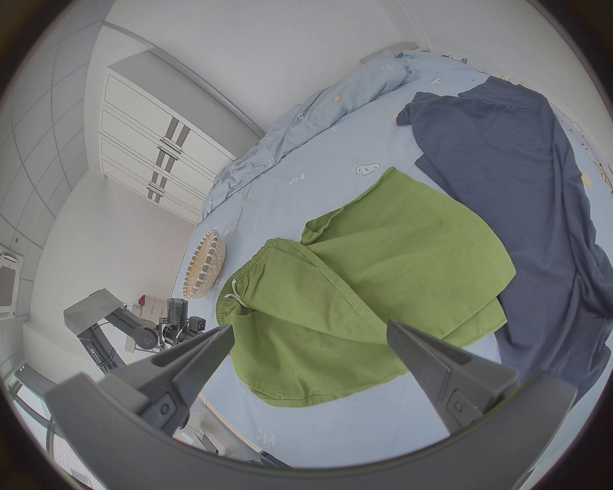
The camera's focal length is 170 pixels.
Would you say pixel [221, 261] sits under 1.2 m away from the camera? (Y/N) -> Y
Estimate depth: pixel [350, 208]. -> Roughly 0.297 m from the viewpoint.
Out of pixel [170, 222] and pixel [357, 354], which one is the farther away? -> Pixel [170, 222].
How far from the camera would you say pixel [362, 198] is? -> About 0.291 m from the camera.
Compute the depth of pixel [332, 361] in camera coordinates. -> 0.199 m or so.
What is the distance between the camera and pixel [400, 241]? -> Depth: 0.206 m.
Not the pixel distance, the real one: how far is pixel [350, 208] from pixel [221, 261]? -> ~0.434 m
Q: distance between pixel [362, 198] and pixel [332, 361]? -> Looks like 0.273 m.
